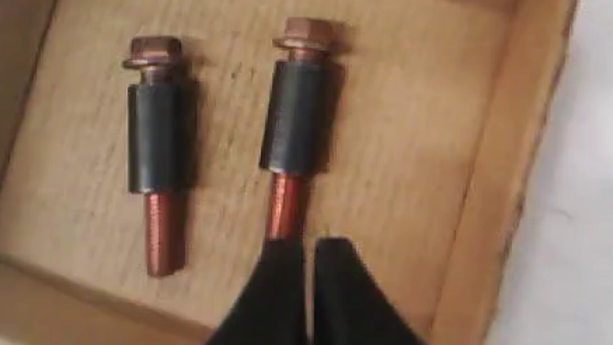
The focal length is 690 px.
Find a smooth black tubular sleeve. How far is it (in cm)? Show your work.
Position in the image: (296, 114)
Endpoints: (288, 172), (304, 61)
Apparent size = sqrt((304 - 288)**2 + (172 - 61)**2) = 112 px
Physical size ~ 3.5 cm
Depth = focal length * physical size / apparent size = 690 * 3.5 / 112 = 21.6 cm
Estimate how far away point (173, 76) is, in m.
0.23
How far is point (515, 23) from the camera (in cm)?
21.3
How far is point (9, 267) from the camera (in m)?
0.23
